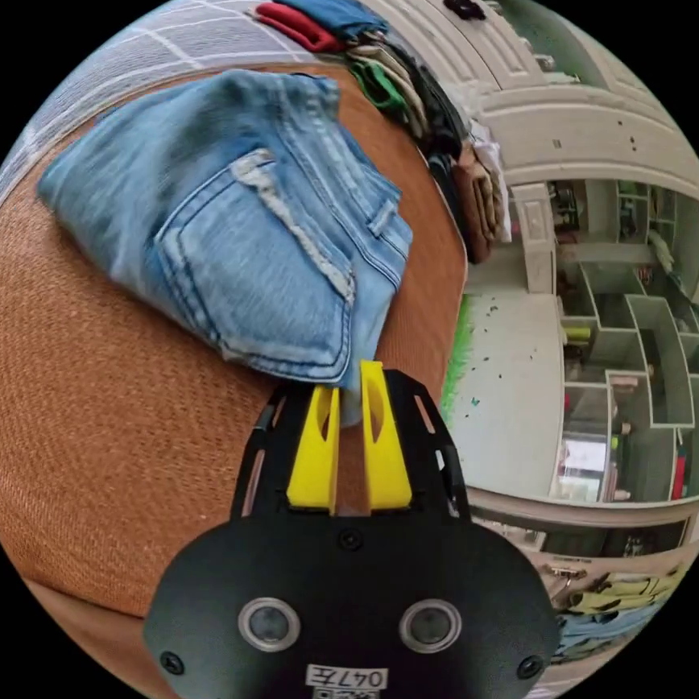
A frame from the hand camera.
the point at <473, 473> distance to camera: 118.7 centimeters
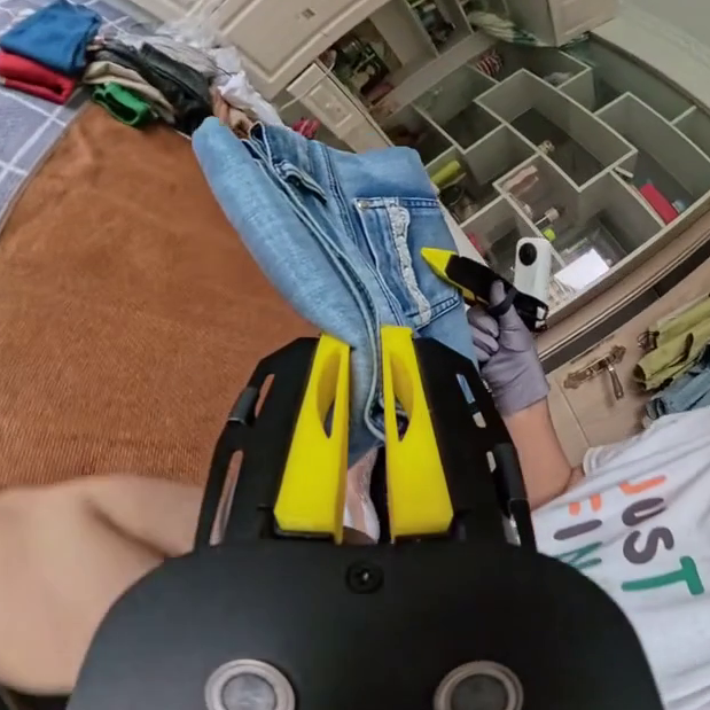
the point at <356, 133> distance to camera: 180.7 centimeters
